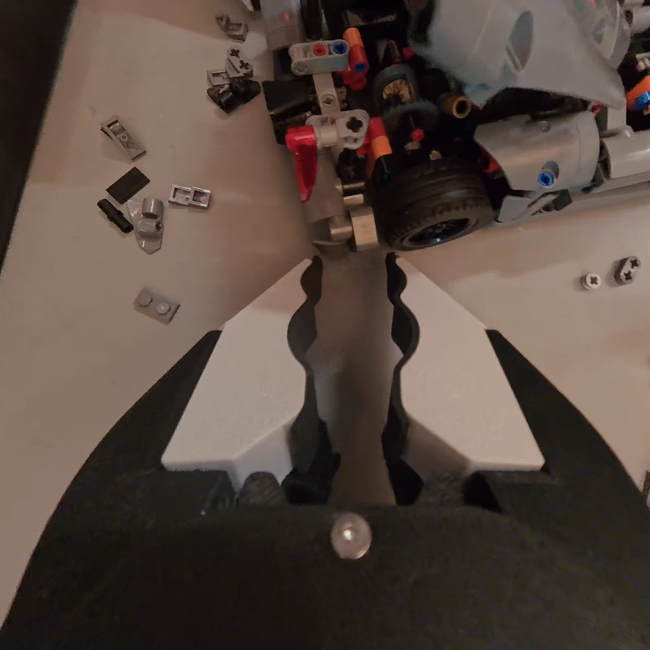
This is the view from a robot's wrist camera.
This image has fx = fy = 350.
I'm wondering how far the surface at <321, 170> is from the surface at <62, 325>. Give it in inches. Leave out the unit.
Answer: 4.8
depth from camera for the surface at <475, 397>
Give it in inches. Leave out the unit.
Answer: 2.9
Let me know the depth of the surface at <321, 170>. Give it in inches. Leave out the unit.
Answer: 4.5
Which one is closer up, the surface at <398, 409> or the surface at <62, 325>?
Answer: surface at <398, 409>
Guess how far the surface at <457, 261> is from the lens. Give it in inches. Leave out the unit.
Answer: 6.3
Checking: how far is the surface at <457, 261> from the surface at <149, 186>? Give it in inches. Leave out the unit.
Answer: 5.7
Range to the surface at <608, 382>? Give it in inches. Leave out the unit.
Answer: 6.1
